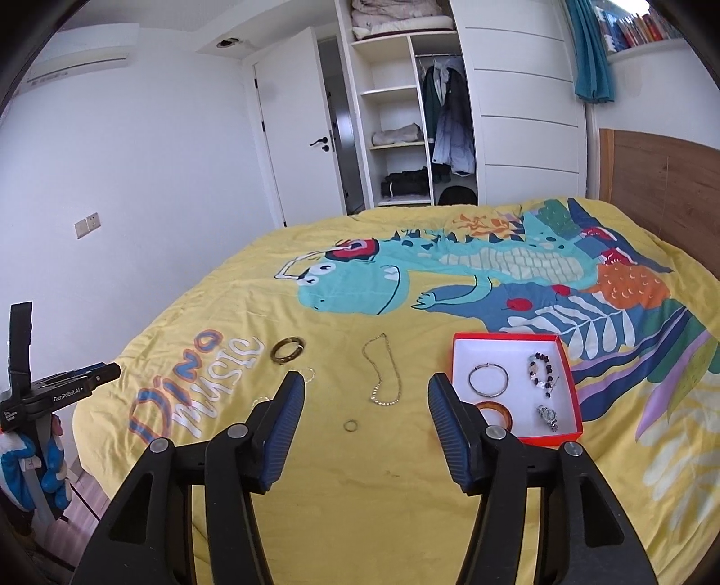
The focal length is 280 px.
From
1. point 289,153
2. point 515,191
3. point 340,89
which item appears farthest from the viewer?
point 289,153

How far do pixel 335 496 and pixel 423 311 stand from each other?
42.6 centimetres

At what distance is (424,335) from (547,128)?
1535mm

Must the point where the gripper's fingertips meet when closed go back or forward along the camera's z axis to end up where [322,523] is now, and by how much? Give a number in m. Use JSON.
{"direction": "forward", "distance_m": 0.140}

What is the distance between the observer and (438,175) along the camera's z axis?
5.152ft

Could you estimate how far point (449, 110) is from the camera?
1.287 m

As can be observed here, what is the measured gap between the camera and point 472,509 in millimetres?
255

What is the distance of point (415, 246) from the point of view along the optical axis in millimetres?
910

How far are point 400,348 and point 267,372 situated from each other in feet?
0.892

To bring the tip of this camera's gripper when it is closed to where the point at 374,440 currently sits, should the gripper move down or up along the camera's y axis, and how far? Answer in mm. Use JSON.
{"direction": "down", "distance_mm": 160}

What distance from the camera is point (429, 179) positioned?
1.553 meters

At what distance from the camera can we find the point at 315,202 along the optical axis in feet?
7.047

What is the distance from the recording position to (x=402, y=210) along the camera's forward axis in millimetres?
1270

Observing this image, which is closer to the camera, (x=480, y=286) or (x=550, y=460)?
(x=550, y=460)

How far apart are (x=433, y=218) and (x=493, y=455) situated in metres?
1.171

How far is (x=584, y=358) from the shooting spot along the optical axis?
392 mm

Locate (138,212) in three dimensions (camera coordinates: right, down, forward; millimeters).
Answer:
(-1427, -592, 1220)

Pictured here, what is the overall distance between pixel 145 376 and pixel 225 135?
7.045ft

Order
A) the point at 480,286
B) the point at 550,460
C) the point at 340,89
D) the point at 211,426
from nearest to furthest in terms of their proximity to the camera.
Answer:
the point at 550,460
the point at 211,426
the point at 480,286
the point at 340,89

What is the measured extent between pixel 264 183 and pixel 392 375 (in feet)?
8.192

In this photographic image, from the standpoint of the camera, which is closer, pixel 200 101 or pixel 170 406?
pixel 170 406

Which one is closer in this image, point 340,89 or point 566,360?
point 566,360

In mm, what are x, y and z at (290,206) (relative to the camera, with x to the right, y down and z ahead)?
(-705, -921, 2374)

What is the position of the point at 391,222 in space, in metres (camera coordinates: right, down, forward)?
(0.105, -0.360, 1.147)

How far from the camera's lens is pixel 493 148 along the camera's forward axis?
4.183ft

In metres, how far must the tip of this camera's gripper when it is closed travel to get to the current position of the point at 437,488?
0.270

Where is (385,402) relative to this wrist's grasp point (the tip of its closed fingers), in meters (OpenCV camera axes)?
(0.030, 0.119, 0.303)
